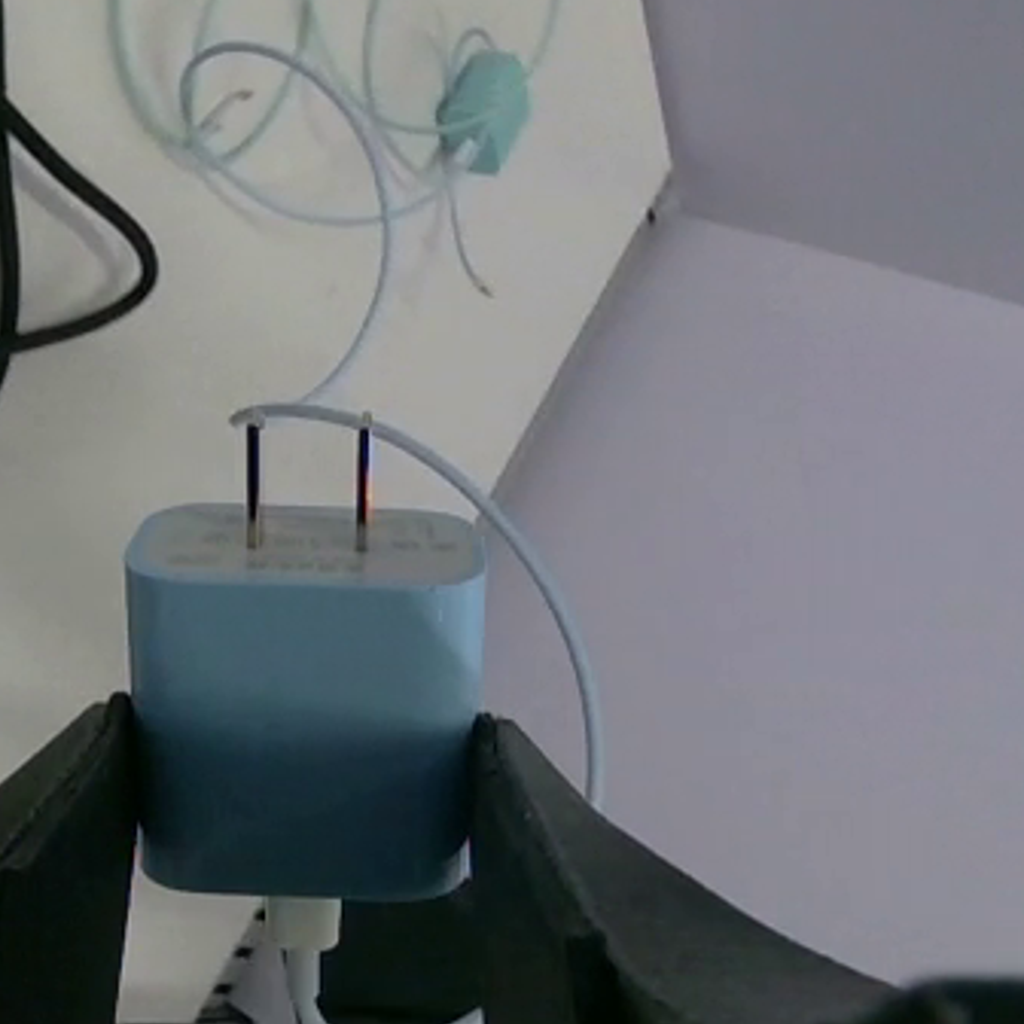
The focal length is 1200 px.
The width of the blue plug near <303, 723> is 1.5 inches.
